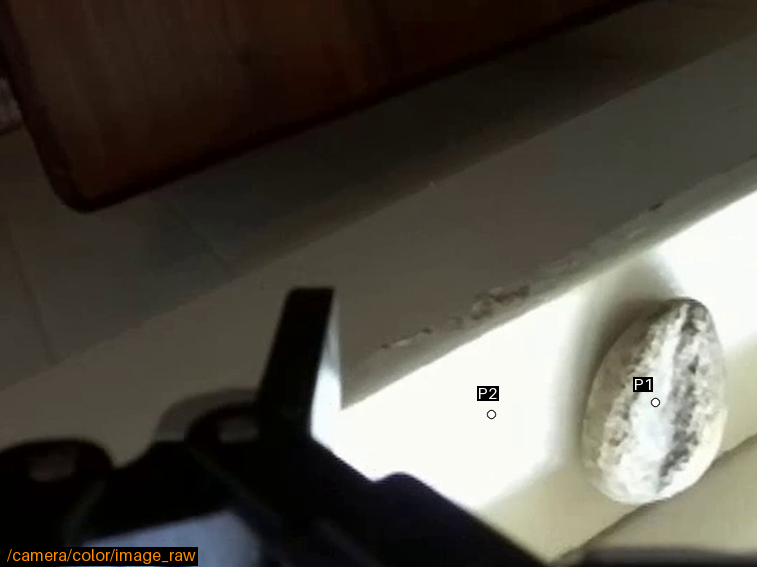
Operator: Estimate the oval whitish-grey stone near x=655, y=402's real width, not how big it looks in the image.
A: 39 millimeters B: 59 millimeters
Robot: A
